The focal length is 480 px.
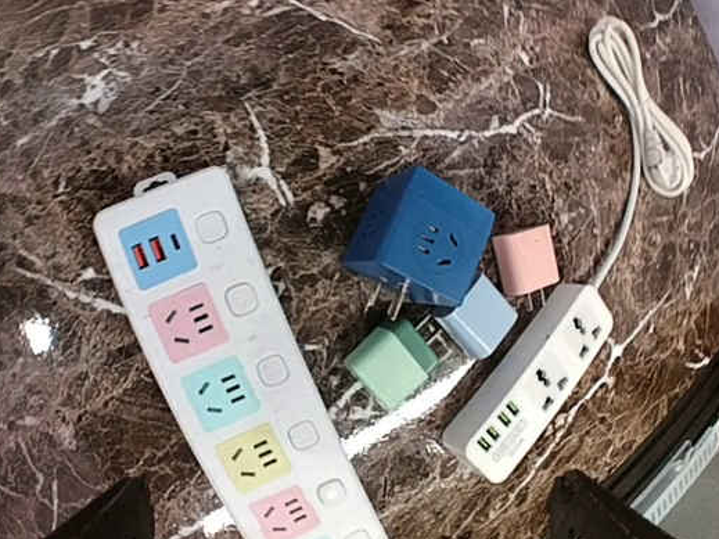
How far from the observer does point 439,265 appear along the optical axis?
0.832 feet

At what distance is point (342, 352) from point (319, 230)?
0.255 feet

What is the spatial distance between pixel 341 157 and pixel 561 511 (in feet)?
0.821

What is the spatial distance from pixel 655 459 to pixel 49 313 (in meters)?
0.548

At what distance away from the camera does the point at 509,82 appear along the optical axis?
347 mm

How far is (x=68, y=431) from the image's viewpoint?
0.238m

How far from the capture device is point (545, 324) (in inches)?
13.01

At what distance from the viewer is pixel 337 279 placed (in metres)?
0.296

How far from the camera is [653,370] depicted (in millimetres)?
402

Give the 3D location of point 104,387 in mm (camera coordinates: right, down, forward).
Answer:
(-149, 70, 247)

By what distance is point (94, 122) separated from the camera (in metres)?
0.247

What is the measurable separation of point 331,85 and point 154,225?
0.486 feet

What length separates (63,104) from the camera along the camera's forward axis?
0.785ft

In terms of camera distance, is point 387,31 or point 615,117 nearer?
point 387,31

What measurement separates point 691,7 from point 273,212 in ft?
2.072

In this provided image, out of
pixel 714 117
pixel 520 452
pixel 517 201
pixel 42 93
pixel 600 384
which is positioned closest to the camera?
pixel 42 93

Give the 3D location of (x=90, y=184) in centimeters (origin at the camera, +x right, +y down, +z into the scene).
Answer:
(-15.8, -4.9, 24.6)

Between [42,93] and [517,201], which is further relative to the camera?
[517,201]

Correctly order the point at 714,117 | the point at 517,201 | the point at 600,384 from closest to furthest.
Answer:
the point at 517,201 → the point at 600,384 → the point at 714,117

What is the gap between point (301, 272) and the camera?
0.949 feet

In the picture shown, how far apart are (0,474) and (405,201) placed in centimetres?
30.0

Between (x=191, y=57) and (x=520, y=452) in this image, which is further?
(x=520, y=452)

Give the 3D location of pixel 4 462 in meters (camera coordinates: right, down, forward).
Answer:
(-0.219, 0.122, 0.221)
